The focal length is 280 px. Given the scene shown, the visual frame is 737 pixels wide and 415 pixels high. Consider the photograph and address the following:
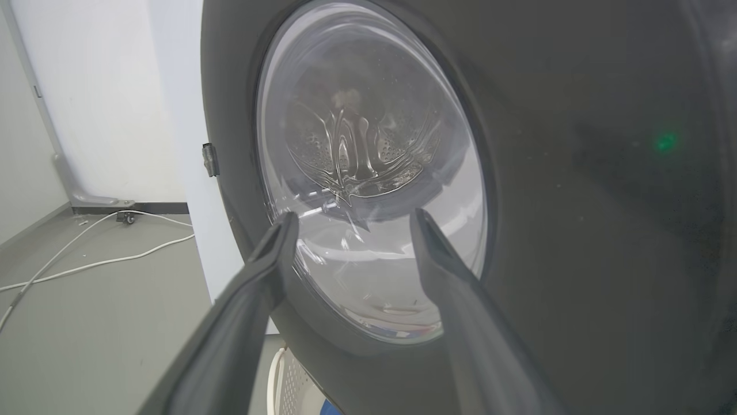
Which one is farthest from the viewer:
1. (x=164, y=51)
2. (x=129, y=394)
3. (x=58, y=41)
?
(x=58, y=41)

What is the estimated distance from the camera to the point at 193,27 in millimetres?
353

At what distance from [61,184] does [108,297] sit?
543 millimetres

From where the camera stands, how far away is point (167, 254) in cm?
90.0

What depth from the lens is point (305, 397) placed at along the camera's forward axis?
21.11 inches

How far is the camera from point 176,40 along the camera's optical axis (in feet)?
1.174

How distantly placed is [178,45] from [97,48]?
750mm

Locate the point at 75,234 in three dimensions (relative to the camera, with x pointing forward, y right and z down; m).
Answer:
(0.945, -1.001, 0.122)

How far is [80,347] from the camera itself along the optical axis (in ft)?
1.974

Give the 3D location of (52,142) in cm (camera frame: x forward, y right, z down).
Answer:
(90.1, -104.4, -19.1)

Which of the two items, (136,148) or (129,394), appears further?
(136,148)

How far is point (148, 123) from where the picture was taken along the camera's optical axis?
93.2 cm

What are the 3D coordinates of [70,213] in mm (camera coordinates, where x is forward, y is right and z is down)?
(1009, -1087, 51)

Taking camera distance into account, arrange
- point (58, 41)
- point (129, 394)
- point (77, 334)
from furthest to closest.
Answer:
1. point (58, 41)
2. point (77, 334)
3. point (129, 394)

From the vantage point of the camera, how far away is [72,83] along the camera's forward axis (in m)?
0.837

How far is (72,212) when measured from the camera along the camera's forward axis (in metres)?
1.017

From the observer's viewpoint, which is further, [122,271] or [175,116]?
[122,271]

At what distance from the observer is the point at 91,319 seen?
2.203 ft

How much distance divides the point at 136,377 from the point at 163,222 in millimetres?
632

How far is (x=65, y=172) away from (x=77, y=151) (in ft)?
0.303

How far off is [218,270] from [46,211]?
2.886 feet

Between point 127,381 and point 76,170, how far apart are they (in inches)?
32.61

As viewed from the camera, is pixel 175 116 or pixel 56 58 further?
pixel 56 58
